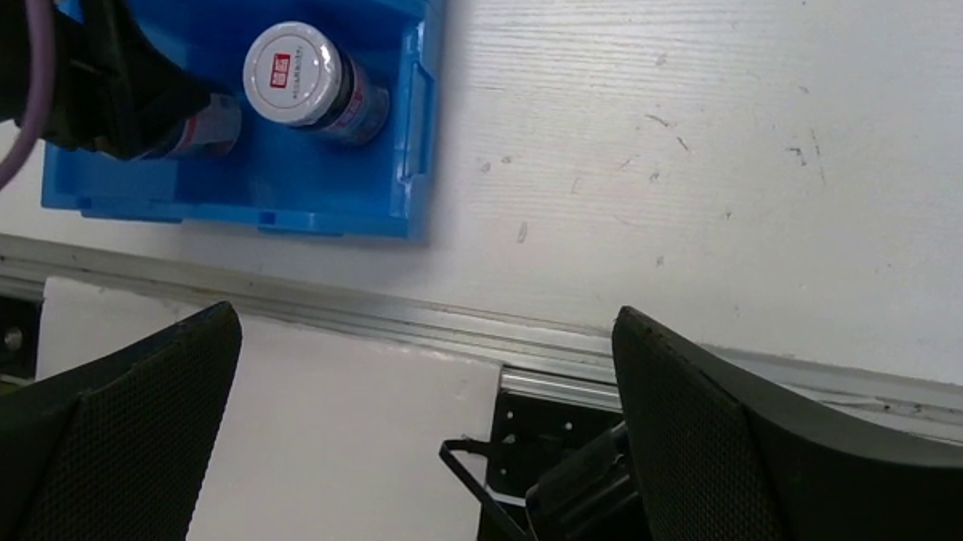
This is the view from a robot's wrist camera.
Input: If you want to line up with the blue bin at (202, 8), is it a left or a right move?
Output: Left.
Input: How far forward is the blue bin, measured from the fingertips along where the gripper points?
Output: Approximately 298 millimeters.
